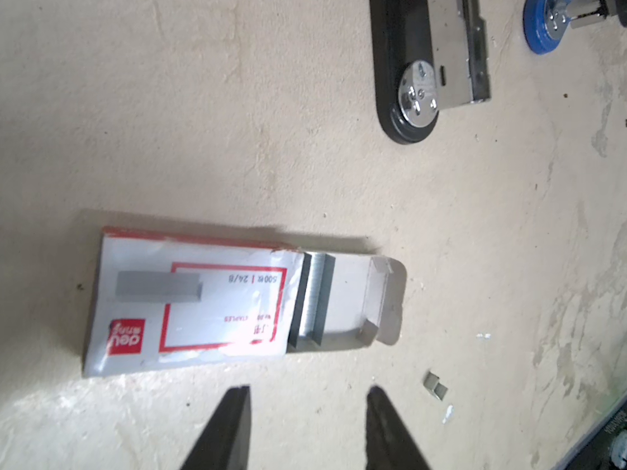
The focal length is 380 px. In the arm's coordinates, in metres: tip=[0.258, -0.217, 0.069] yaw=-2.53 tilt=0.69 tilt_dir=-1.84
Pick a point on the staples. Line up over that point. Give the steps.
Staples: at (316, 299)
Where the gripper would land: (232, 343)
Gap right in the image ≈ 0.042 m
Gap up in the image ≈ 0.005 m
Image right, in the arm's axes = (cos(yaw), sin(yaw)) = (cos(-2.53), sin(-2.53)) = (-0.819, -0.574)
Image up, in the arm's axes = (-sin(yaw), cos(yaw)) = (0.574, -0.819)
Move = gap right × image right + gap up × image up = 0.042 × (-0.819, -0.574) + 0.005 × (0.574, -0.819) = (-0.032, -0.028) m
Goal = tip + move = (0.258, -0.217) + (-0.032, -0.028) = (0.226, -0.245) m
Distance to move = √((-0.032)² + (-0.028)²) = 0.043 m
Lined up before moving (within 0.02 m)? 0.043 ≥ 0.02, so no
